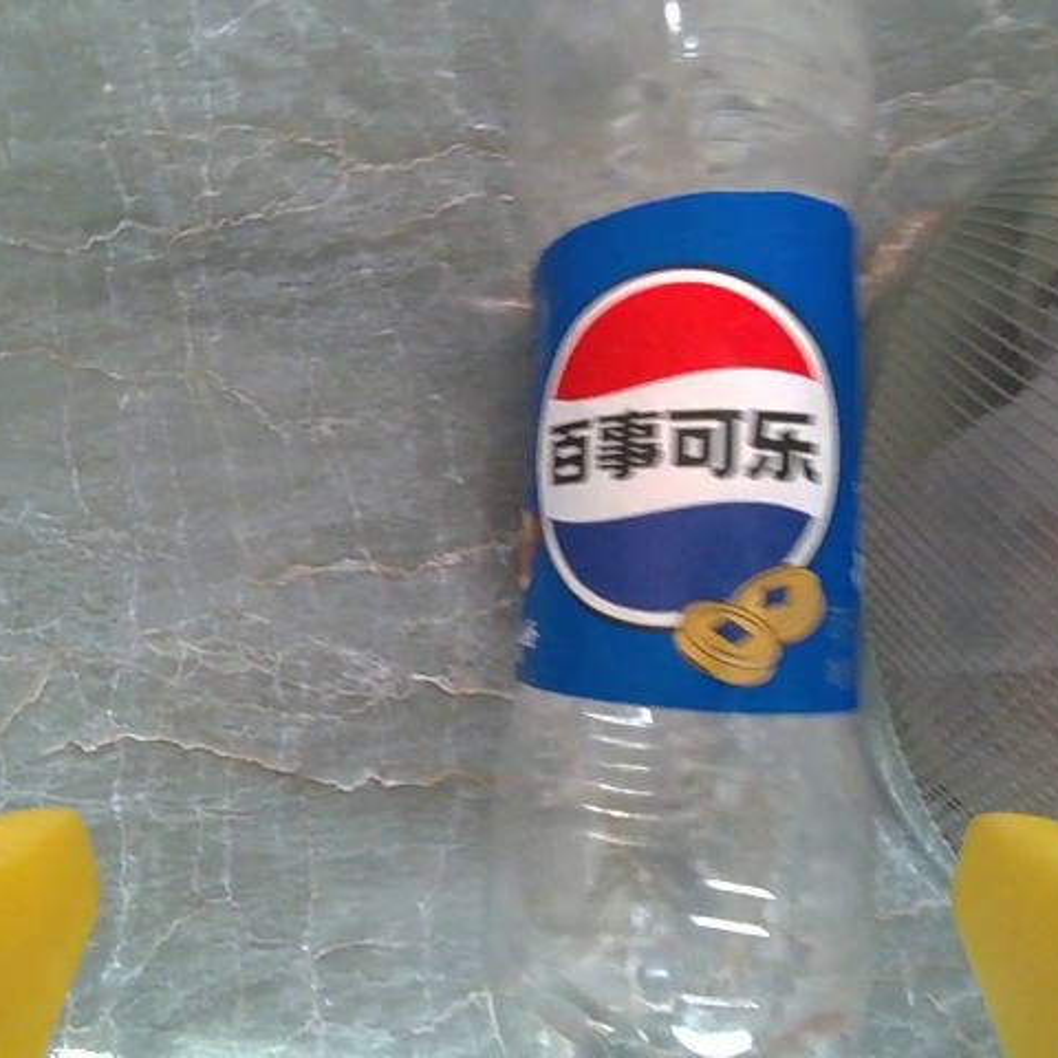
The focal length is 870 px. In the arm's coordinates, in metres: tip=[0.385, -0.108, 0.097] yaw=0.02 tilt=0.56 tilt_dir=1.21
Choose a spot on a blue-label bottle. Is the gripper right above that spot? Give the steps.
Blue-label bottle: pixel (699, 552)
Where the gripper would land: (435, 729)
Offset right in the image: about 0.032 m
Offset up in the image: about 0.032 m
Image right, in the arm's axes = (cos(yaw), sin(yaw)) = (cos(0.02), sin(0.02)) = (1.000, 0.020)
Image up, in the arm's axes = (-sin(yaw), cos(yaw)) = (-0.020, 1.000)
Move = offset right * image right + offset up * image up = 0.032 * (1.000, 0.020) + 0.032 * (-0.020, 1.000) = (0.031, 0.033) m
Target = tip + move = (0.385, -0.108) + (0.031, 0.033) = (0.416, -0.075) m
Length of the move = sqrt(0.031^2 + 0.033^2) = 0.045 m
Lined up (within 0.02 m)? 0.045 >= 0.02, so no
